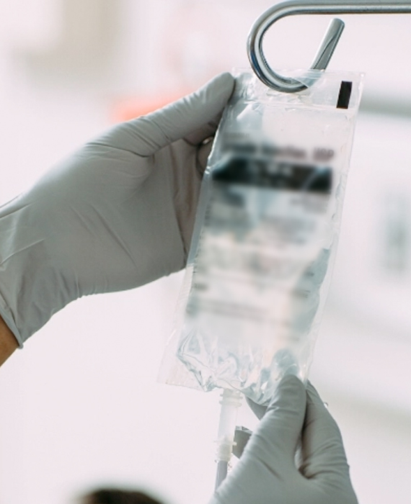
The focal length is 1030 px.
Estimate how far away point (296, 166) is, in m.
0.59
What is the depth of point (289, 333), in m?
0.58
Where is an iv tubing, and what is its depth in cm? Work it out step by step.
Position in the image: (226, 432)
Edges: (216, 489), (231, 390)
Span in pixels = sqrt((231 - 216)**2 + (489 - 390)**2) = 100 px
Physical span ~ 5.7 cm
Depth = focal length * physical span / span in pixels = 1030 * 5.7 / 100 = 58.7 cm
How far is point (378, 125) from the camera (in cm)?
85.8
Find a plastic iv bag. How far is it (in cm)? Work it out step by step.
Position in the image: (264, 236)
Edges: (223, 386), (313, 72)
Span in pixels = sqrt((313 - 223)**2 + (386 - 72)**2) = 327 px
Physical span ~ 18.7 cm
Depth = focal length * physical span / span in pixels = 1030 * 18.7 / 327 = 58.9 cm
